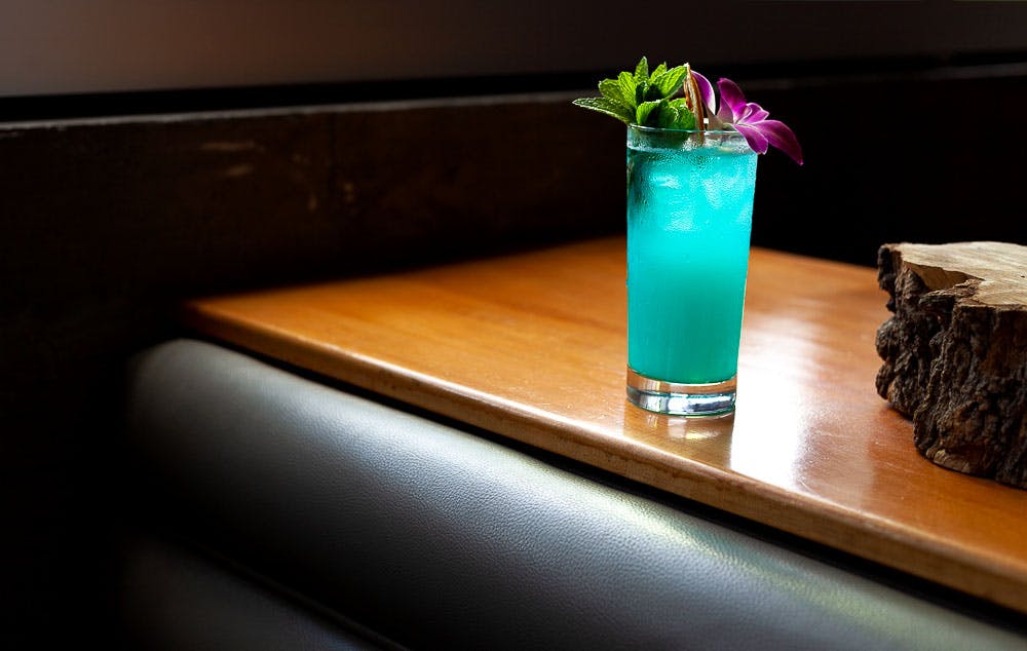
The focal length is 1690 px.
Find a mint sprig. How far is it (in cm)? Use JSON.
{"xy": [645, 98], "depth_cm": 90.0}
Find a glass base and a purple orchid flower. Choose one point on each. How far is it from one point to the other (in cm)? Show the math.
Glass base: at (681, 395), depth ≈ 92.9 cm
Purple orchid flower: at (747, 118), depth ≈ 88.1 cm
Difference across the image ≈ 15.0 cm
Depth difference = 92.9 − 88.1 = 4.8 cm
Distance = √(difference across the image² + depth difference²) = √(15.0² + 4.8²) = 15.7 cm
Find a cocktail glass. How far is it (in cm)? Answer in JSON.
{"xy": [687, 266], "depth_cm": 90.1}
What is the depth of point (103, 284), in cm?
119.0
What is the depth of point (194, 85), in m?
1.221
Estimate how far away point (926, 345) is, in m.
0.903
